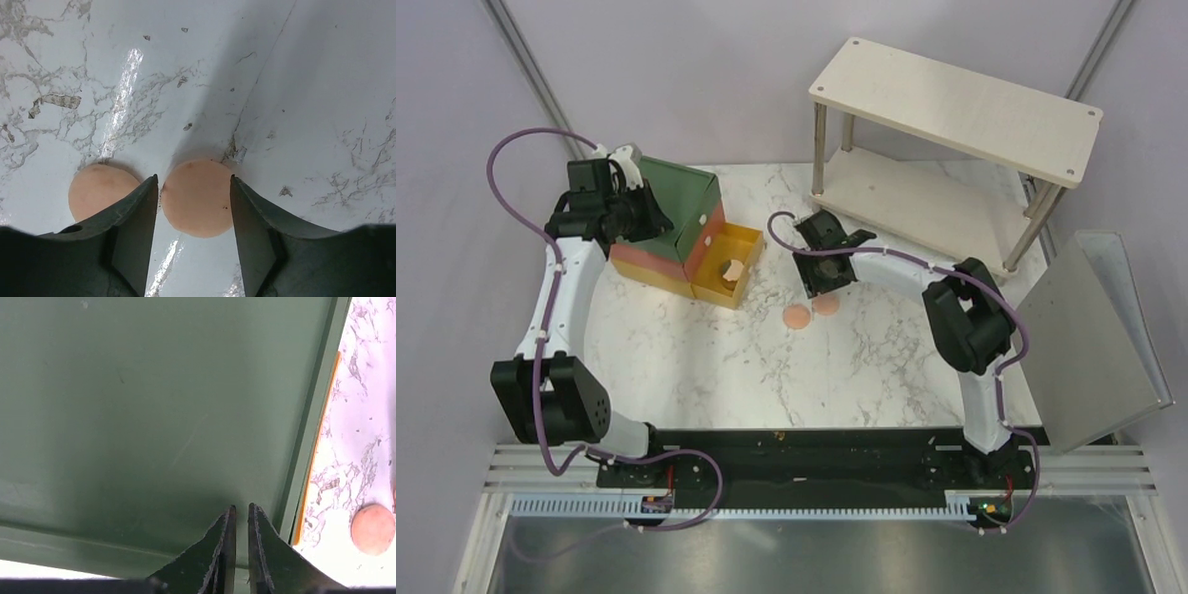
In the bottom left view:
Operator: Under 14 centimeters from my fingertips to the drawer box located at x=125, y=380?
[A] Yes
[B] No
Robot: A
